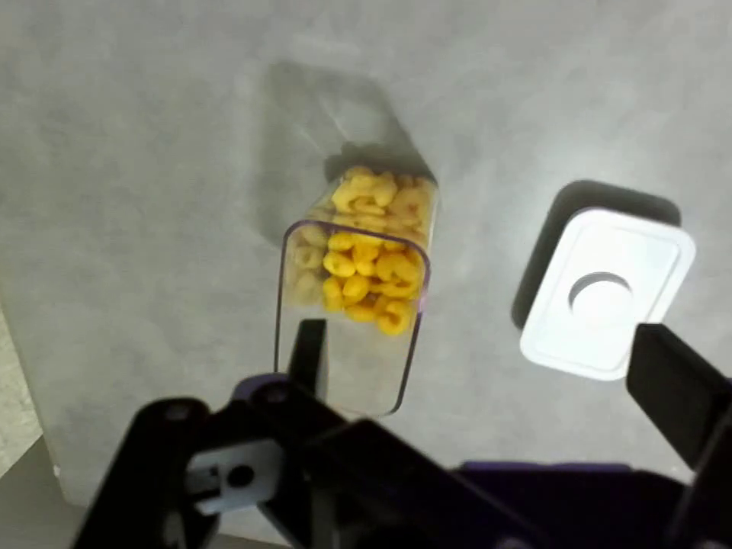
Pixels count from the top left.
Please report the distance between the lens and the white lid. Measure in millimeters. Answer: 466 mm
how wide would u say the white lid is
Measure in millimeters. Answer: 108 mm
